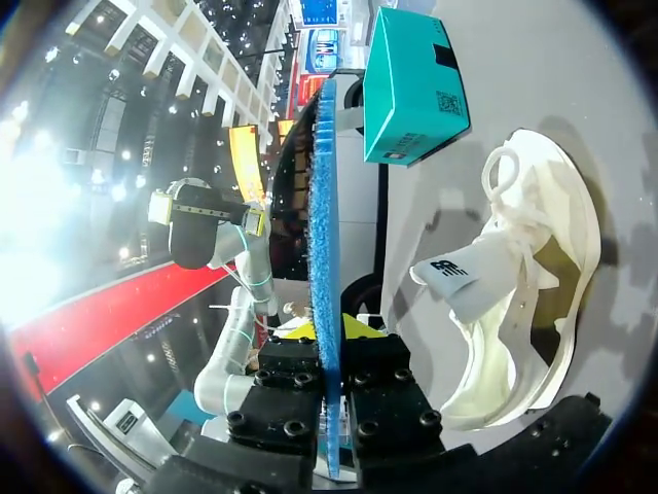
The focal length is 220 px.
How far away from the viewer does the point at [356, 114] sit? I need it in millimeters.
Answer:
About 713 mm.
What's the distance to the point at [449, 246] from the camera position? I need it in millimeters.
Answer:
386 mm.
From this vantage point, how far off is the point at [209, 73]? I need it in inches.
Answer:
Somewhere near 174.4 in.
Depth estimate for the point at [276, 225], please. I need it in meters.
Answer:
It's 2.662 m away.
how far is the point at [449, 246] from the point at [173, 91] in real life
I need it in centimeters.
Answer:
Roughly 692.6 cm.
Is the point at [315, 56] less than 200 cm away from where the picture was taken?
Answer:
No
